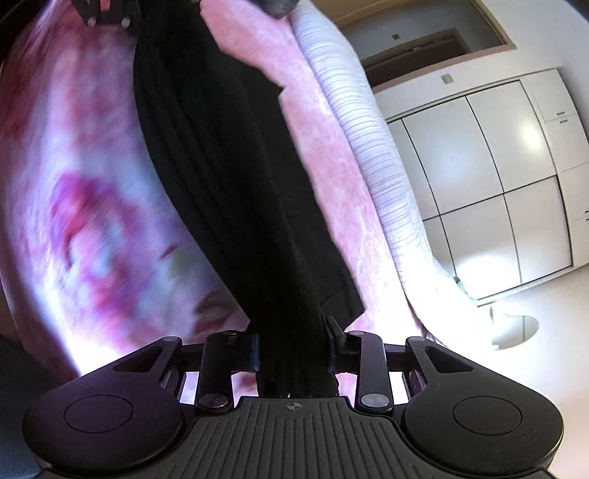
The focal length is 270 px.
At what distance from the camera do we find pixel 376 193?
0.80 metres

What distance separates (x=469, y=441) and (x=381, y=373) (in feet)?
0.11

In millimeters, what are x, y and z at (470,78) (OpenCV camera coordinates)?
(1517, -1514, 1570)

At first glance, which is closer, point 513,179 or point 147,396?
point 147,396

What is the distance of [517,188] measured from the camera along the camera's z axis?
65.42 inches

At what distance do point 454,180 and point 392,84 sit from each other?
96.2 cm

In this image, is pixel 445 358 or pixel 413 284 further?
pixel 413 284

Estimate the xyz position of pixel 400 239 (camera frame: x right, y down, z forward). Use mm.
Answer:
(340, -59, 807)

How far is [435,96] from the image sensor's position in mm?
1773

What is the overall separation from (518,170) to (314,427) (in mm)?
2578

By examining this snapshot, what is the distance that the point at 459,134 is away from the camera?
178.7 centimetres

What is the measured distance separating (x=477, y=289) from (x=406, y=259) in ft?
5.89

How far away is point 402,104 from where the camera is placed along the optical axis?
6.294ft

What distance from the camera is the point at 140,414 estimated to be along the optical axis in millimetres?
48

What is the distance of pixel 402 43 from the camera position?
2.30 meters

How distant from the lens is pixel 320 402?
6.0cm

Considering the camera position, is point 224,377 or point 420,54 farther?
point 420,54

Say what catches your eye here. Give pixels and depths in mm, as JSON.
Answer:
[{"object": "white ribbed pillow roll", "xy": [372, 147], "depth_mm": 774}, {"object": "white panelled wardrobe doors", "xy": [490, 177], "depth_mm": 1763}]
